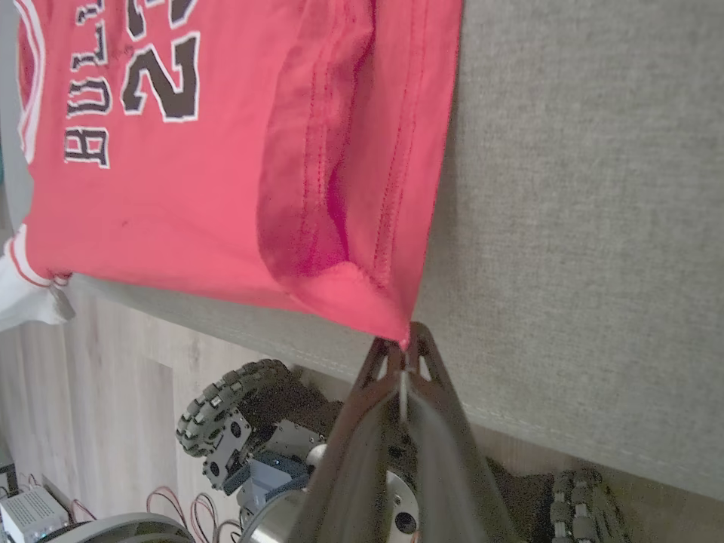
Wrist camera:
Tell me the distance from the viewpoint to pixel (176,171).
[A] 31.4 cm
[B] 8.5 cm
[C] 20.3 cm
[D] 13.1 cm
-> [C] 20.3 cm
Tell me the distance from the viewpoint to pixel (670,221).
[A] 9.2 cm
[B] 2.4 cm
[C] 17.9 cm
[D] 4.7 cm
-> [A] 9.2 cm
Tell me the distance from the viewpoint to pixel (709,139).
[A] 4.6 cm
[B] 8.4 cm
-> [B] 8.4 cm
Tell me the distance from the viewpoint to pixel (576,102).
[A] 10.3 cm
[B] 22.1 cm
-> [A] 10.3 cm
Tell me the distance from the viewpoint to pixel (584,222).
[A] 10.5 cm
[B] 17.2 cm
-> [A] 10.5 cm
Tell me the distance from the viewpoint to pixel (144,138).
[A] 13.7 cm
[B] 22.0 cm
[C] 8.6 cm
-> [B] 22.0 cm
